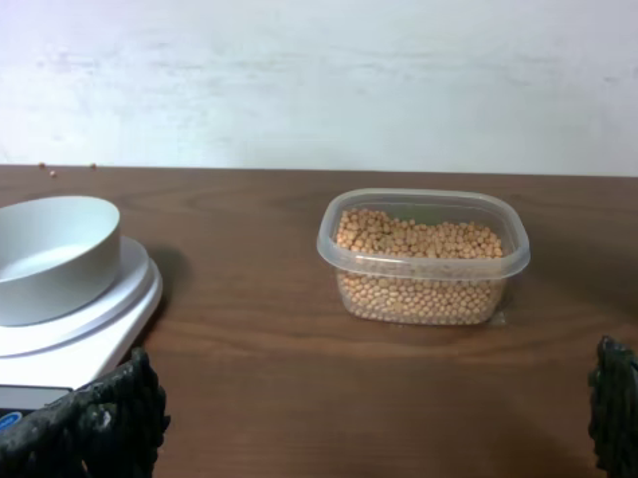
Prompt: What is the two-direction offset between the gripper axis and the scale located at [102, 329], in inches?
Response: left: 7.5; down: 4.6

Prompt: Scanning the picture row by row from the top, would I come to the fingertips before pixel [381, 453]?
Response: yes

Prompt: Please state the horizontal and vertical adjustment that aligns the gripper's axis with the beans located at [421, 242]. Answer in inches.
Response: right: 1.7; down: 3.2

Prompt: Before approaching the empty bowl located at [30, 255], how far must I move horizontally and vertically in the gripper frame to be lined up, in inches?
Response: left: 10.8; down: 3.4

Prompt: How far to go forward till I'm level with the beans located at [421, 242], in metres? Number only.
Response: 0.254

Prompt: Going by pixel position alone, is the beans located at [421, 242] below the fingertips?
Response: no

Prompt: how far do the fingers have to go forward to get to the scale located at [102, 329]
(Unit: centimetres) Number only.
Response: 18.3

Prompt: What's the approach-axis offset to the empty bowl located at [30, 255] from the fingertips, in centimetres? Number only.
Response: 23.7

